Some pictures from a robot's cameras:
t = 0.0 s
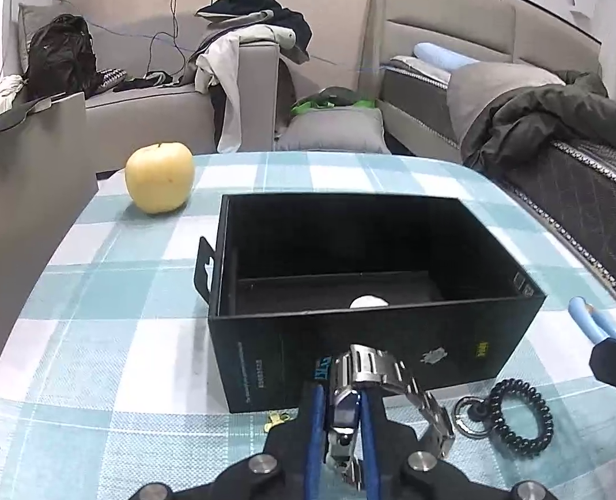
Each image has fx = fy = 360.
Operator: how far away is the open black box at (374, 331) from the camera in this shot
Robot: 6.0in
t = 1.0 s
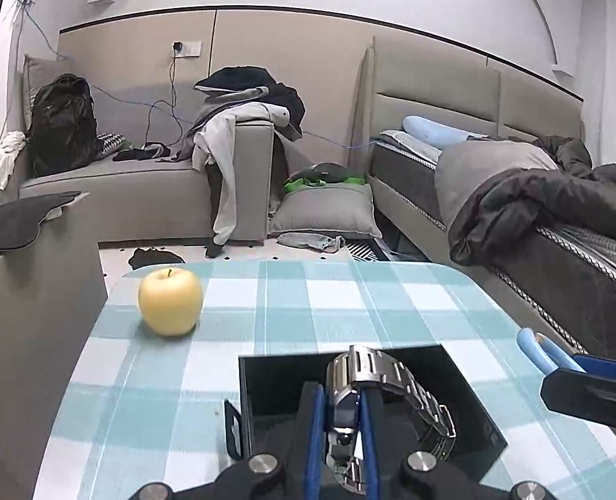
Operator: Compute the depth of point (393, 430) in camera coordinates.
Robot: 3.3in
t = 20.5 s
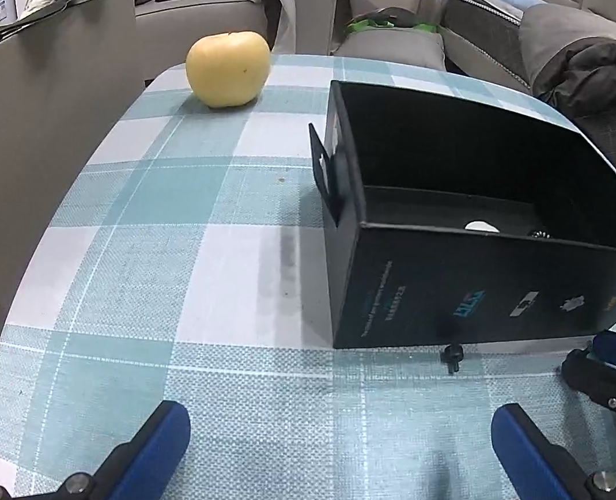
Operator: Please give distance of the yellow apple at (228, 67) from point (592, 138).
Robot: 32.4in
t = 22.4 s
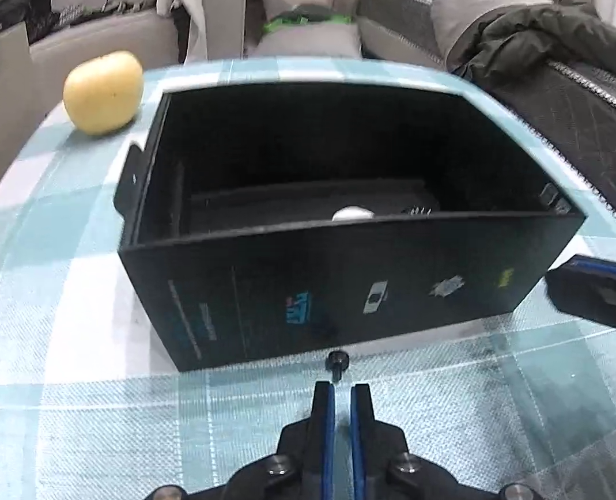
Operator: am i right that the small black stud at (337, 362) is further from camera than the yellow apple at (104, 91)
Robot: nope
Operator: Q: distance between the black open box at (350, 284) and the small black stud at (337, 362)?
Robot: 1.6in
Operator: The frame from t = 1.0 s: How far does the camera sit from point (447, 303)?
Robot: 19.4in
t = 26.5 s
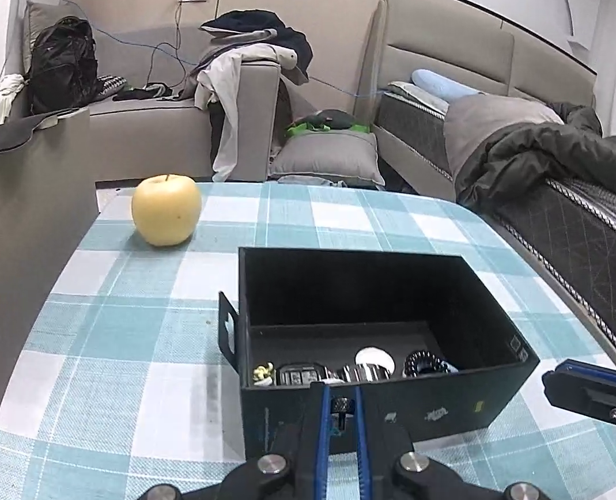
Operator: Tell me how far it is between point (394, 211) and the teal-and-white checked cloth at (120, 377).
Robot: 16.6in
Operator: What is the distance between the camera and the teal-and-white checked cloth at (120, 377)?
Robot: 8.3in
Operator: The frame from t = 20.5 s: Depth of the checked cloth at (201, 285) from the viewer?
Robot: 6.6in
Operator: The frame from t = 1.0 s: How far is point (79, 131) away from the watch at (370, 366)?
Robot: 65.2in
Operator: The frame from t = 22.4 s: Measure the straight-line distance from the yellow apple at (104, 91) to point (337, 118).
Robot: 7.7in
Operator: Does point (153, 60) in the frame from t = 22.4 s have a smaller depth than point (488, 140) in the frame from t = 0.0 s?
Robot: nope
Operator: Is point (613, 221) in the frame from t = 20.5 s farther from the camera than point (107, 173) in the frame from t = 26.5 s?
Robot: nope
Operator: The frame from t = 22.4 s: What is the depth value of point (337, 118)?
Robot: 7.6in
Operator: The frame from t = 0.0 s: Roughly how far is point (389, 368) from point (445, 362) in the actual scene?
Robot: 3.1in
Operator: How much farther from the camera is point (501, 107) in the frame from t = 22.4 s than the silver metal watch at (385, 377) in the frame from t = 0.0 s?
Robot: 12.0in
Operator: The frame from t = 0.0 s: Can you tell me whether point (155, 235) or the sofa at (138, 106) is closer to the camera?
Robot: point (155, 235)
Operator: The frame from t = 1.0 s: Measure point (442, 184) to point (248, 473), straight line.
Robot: 42.2in
